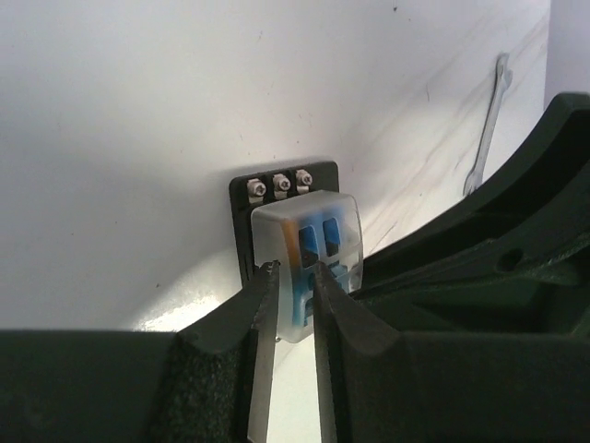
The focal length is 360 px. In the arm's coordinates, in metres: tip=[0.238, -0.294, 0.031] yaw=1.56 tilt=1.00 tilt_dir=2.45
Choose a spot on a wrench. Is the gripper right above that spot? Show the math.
Wrench: at (480, 161)
Going straight down, the gripper lands at: (246, 256)
Error right in the image ~ 0.290 m
Error up in the image ~ 0.043 m
Image right, in the arm's axes = (cos(yaw), sin(yaw)) = (cos(1.56), sin(1.56)) = (0.011, 1.000)
Image up, in the arm's axes = (-sin(yaw), cos(yaw)) = (-1.000, 0.011)
Move = error right * image right + error up * image up = 0.290 * (0.011, 1.000) + 0.043 * (-1.000, 0.011) = (-0.040, 0.290) m
Target = tip + move = (0.238, -0.294) + (-0.040, 0.290) = (0.198, -0.004) m
Distance to move = sqrt((-0.040)**2 + 0.290**2) = 0.293 m
Lined up (within 0.02 m)? 0.293 >= 0.02, so no
